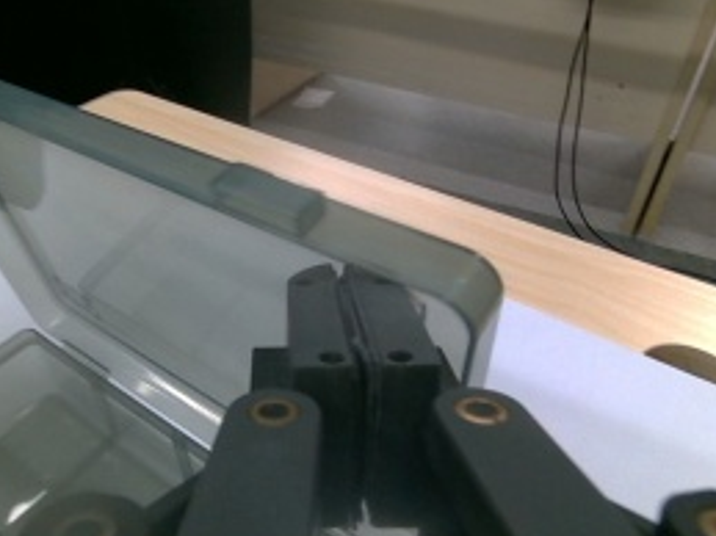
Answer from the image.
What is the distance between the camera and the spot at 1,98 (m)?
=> 0.160 metres
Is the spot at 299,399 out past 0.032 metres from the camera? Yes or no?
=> yes
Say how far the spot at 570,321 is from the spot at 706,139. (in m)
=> 1.156 metres
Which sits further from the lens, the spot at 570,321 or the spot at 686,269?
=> the spot at 686,269
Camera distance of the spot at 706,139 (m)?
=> 1.313 metres
